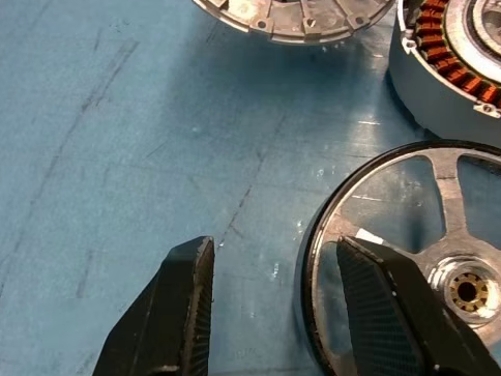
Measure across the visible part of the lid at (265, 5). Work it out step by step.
True span ≈ 6.7 cm
Opposite edges: (198, 5), (390, 5)
Apparent span = 390 - 198 = 192 px
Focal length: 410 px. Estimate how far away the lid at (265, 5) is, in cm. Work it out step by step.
Distance from the camera = focal length · true span / apparent span = 410 · 6.7 / 192 = 14.3 cm
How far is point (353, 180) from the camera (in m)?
0.124
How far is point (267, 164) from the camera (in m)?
0.161
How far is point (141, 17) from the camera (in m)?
0.213
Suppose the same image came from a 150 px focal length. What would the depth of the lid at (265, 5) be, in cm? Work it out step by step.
Distance from the camera = focal length · true span / apparent span = 150 · 6.7 / 192 = 5.2 cm
